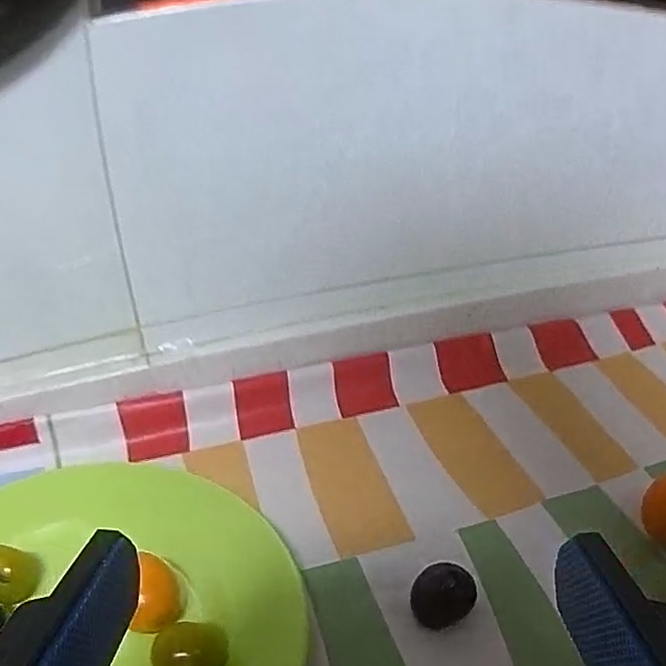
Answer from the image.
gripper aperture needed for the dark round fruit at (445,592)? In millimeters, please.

Approx. 29 mm.

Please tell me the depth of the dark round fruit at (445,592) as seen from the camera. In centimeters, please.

Approx. 23.8 cm.

